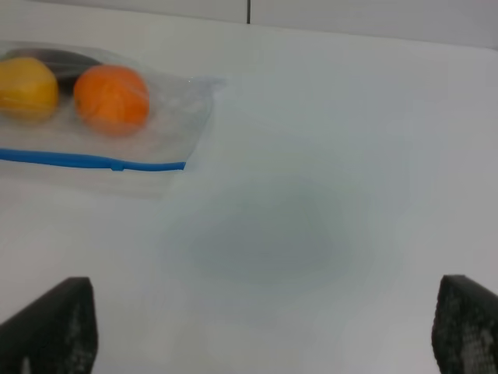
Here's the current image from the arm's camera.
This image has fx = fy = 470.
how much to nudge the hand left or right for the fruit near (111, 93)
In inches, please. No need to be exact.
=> Estimate: 6 in to the left.
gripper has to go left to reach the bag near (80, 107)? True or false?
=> true
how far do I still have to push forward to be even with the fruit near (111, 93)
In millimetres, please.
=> About 384 mm.
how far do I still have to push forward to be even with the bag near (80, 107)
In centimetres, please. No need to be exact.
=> I'd say 39 cm.
